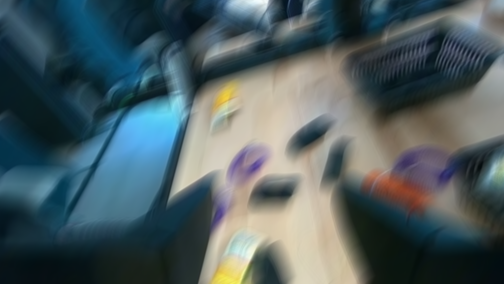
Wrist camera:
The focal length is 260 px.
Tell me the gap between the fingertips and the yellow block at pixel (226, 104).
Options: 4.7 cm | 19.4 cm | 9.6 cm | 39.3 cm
39.3 cm
